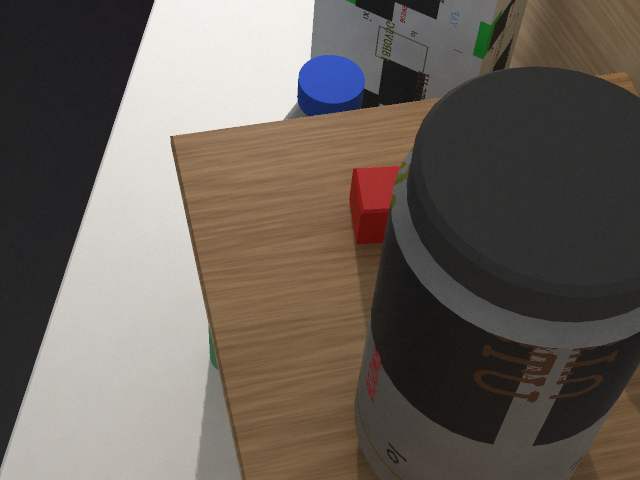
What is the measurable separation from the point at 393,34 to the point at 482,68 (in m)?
0.048

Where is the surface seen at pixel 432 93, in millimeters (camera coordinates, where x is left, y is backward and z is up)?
(-58, -566, 76)

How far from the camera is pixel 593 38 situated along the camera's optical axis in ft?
1.744

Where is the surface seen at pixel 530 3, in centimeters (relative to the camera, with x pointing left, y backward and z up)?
(-11.1, -58.0, 12.5)

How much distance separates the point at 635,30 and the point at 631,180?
249 millimetres

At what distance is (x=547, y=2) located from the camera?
0.563 m

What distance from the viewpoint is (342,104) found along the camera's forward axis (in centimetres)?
48.6

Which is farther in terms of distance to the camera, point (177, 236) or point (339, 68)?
point (177, 236)

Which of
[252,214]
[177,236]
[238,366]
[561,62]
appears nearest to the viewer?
[238,366]

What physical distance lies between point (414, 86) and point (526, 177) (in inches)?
12.06

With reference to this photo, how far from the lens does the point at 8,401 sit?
5.101 ft

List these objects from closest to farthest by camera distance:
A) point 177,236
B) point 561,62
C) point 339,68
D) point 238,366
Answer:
point 238,366
point 339,68
point 561,62
point 177,236

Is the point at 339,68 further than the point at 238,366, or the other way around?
the point at 339,68

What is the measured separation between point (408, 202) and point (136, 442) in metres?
0.313

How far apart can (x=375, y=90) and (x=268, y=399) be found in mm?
245

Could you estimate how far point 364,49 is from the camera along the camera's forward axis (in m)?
0.568

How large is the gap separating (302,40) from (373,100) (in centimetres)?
14.3

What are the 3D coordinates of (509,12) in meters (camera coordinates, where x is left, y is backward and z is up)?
(-0.093, -0.540, 0.112)

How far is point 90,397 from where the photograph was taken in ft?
1.839

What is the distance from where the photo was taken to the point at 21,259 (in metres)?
1.695

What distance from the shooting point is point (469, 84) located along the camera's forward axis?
28.7cm

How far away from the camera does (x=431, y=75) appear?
1.828 feet
